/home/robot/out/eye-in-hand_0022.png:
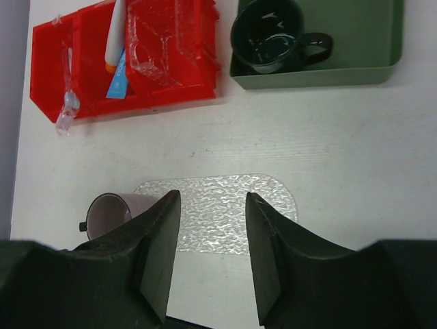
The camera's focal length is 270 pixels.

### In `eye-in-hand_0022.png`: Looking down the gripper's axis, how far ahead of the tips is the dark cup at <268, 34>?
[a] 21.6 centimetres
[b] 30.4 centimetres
[b] 30.4 centimetres

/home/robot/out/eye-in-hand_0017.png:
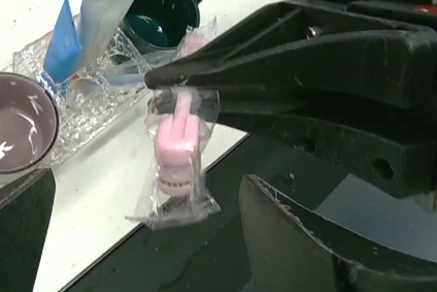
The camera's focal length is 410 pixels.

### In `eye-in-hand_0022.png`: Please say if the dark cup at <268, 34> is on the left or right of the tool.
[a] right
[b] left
[a] right

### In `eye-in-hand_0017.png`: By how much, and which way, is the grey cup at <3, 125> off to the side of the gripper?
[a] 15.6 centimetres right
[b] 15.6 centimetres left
[b] 15.6 centimetres left

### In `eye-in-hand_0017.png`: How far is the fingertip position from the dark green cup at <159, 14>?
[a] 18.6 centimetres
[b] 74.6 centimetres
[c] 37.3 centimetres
[c] 37.3 centimetres

